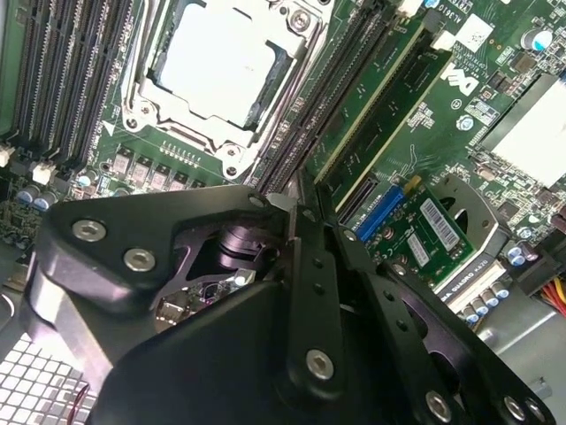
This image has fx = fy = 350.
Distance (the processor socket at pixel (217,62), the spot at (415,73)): 8.7 centimetres
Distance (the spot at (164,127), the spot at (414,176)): 13.3 centimetres
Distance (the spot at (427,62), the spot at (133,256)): 13.6 centimetres
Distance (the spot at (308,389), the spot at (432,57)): 13.8 centimetres
